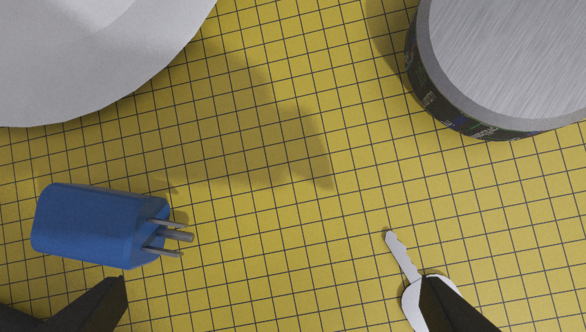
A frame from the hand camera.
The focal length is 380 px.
Quick sanity check: the spot at pixel (370, 50) more than 0.3 m out from the camera?
No.
what is distance of the marker near (16, 320) to the camera
Answer in m.
0.182
What's the 3D distance the key near (414, 284) to the charger near (104, 225)? Answer in m.
0.138
Tell me how far into the scene the can near (499, 65) sits, measured from the camera. Answer in m.
0.146
What's the 3D distance the spot at pixel (121, 11) to the can near (499, 65)? Answer in m.
0.183
